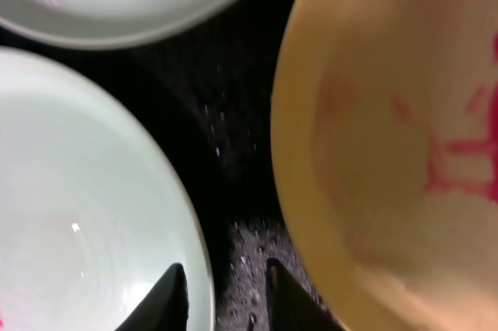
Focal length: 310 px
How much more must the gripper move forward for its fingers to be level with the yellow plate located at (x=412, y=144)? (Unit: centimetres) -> 2.4 cm
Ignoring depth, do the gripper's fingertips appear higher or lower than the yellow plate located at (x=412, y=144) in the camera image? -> lower
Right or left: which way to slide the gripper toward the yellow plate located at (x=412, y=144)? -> right
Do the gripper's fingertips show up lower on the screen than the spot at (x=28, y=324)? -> no
